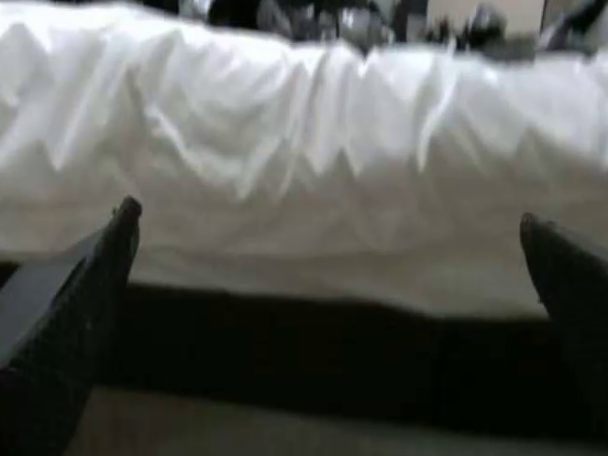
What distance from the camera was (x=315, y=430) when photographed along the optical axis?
536mm

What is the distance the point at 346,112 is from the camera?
1.506ft

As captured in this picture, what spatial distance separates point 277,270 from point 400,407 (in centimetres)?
20.4

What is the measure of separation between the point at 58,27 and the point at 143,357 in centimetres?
29.2

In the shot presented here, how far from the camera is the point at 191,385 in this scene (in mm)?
539

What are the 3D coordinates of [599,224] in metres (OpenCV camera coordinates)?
(0.312, -0.003, 0.472)

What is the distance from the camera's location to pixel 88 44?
0.468 m

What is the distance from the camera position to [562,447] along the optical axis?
21.29 inches

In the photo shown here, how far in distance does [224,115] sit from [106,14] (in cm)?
18.4

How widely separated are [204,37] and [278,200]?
16.9 centimetres

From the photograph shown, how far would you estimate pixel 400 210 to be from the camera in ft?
1.498

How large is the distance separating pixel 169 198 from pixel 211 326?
0.134 metres

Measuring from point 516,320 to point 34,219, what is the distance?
52.9cm

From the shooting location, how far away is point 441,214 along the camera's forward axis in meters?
0.463

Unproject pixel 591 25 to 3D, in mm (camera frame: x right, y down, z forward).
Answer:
(497, -264, 776)

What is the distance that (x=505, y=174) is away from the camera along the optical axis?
0.450 m

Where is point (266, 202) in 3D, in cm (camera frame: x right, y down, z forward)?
(-3.8, -1.9, 44.8)

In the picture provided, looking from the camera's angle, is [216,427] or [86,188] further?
[216,427]

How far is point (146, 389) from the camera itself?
546 millimetres
